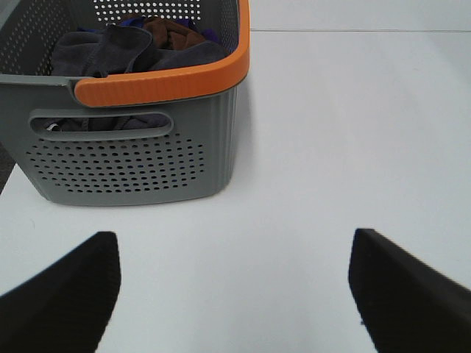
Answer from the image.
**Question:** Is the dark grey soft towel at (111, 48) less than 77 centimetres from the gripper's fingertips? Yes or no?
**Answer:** Yes.

